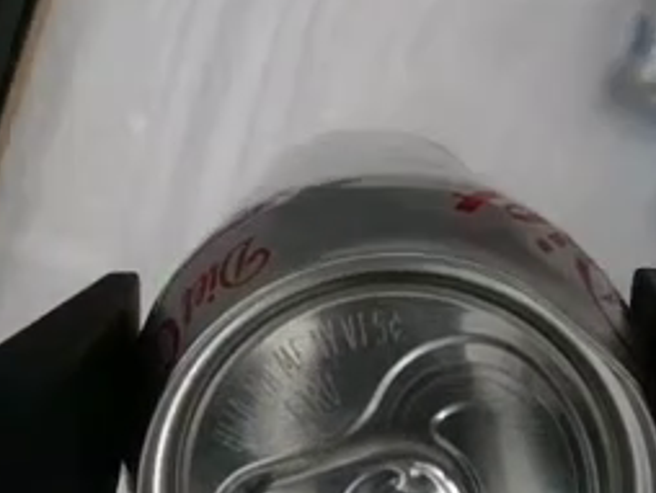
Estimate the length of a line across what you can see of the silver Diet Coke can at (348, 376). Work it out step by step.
Actual span ≈ 4.8 cm
Endpoints: (151, 376), (634, 376)
Apparent span = 634 − 151 = 483 px
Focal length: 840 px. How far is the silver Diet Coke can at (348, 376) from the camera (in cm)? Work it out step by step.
Depth = focal length × actual span ÷ apparent span = 840 × 4.8 ÷ 483 = 8.3 cm
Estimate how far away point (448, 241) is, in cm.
8.4
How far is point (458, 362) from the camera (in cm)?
8.1
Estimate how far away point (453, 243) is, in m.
0.085
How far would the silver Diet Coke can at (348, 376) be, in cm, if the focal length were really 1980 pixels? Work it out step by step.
Depth = focal length × actual span ÷ apparent span = 1980 × 4.8 ÷ 483 = 19.7 cm
